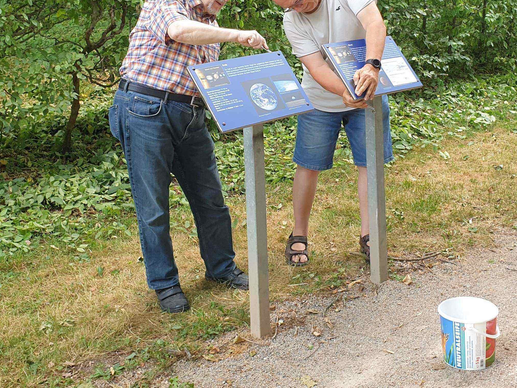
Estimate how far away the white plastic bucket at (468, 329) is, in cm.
294.1
